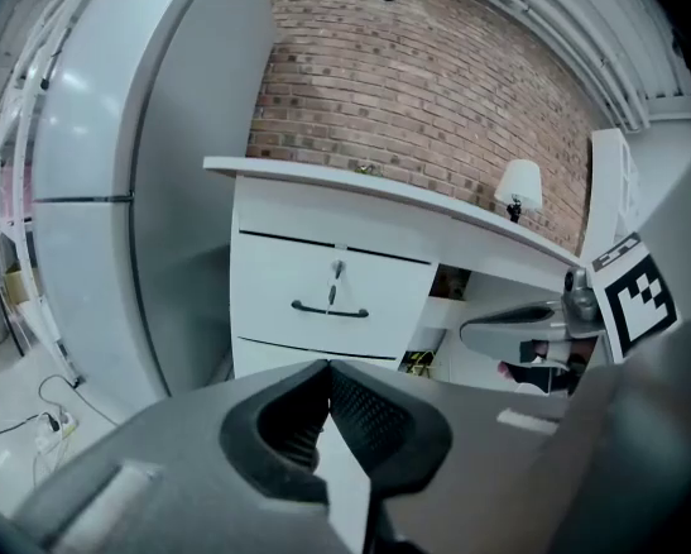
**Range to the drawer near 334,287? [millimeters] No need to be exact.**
261

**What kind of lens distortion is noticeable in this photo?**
The view has a strong fisheye effect that makes straight edges look curved.

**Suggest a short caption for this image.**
Gripper facing a white desk with drawers

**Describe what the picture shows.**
A dark gripper points toward a white desk with drawers and a lamp on top, set against a brick wall beside a tall grey fridge-like unit.

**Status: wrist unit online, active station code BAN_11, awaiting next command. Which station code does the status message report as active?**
The active station code is BAN_11.

